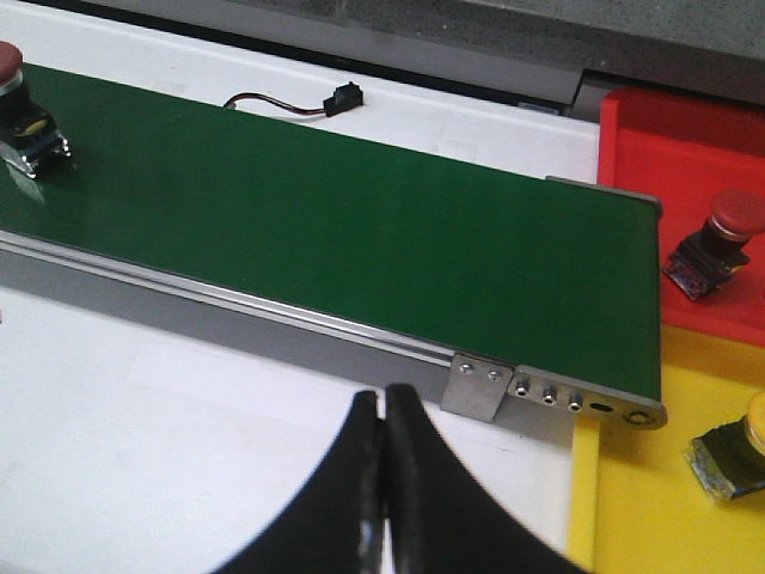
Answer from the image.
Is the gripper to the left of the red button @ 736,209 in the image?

yes

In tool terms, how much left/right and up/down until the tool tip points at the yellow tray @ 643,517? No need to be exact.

15 cm to the right and 18 cm down

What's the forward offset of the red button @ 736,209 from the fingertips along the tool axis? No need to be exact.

about 27 cm

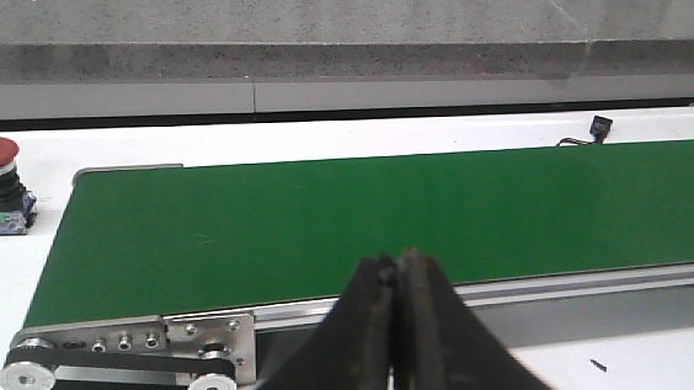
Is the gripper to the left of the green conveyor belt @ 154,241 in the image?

no

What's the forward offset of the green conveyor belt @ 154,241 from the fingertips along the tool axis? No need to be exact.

about 27 cm

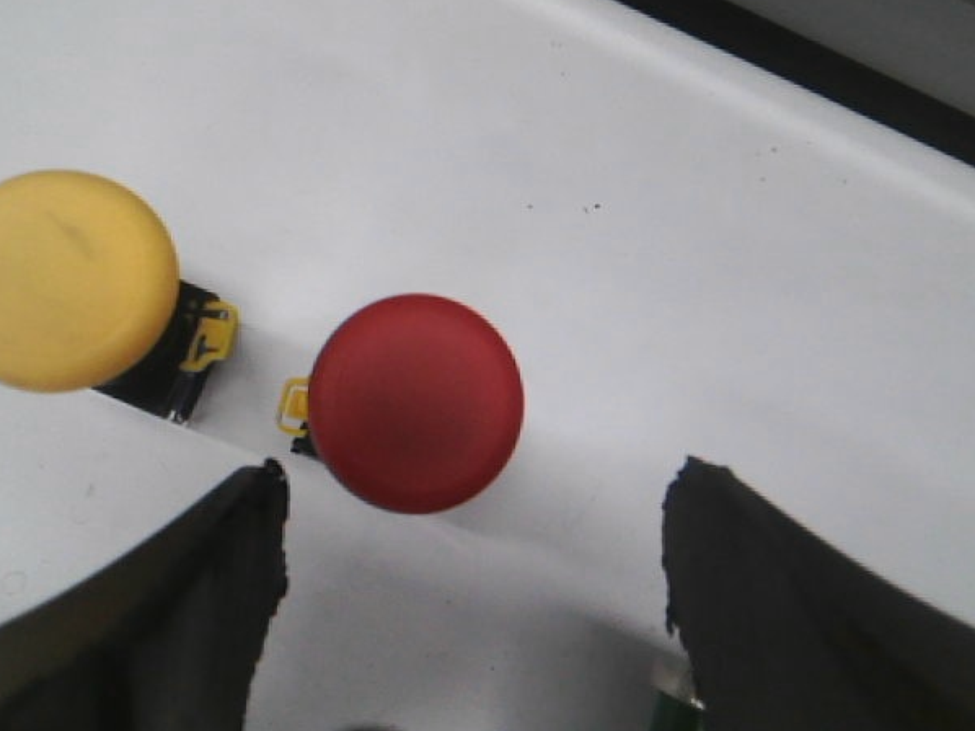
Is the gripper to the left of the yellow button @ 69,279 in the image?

no

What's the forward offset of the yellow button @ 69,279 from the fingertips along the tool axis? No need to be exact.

about 3 cm

